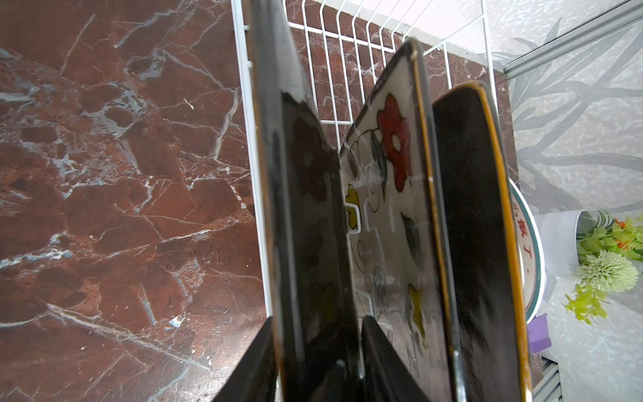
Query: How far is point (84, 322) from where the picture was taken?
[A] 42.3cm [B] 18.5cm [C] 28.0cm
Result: B
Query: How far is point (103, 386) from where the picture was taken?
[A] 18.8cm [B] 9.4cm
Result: A
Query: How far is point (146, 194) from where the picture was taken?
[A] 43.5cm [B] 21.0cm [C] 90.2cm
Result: B
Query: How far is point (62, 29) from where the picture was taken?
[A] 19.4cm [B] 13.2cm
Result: A
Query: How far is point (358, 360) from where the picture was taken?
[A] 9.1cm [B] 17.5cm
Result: A
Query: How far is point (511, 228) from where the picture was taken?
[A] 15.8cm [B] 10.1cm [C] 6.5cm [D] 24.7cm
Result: B
